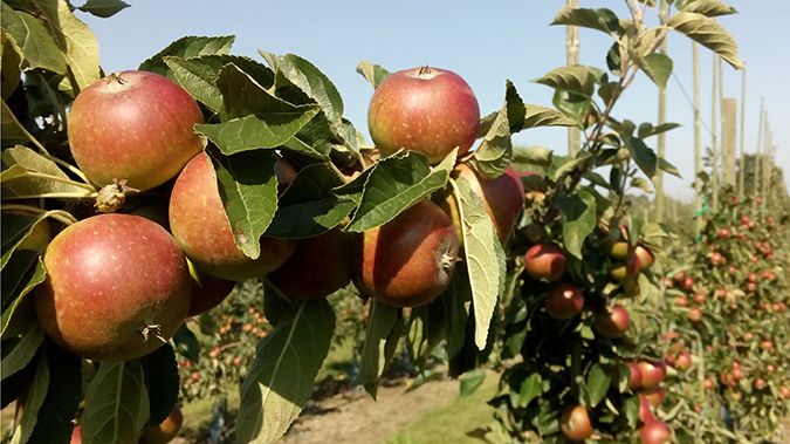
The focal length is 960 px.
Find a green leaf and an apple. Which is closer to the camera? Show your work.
Green leaf: at (480, 258), depth ~ 49.4 cm
Apple: at (112, 287), depth ~ 44.2 cm
Comparison: 44.2 < 49.4
Closer: apple
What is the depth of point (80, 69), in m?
0.512
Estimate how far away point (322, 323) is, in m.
0.538
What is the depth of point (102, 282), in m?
0.441
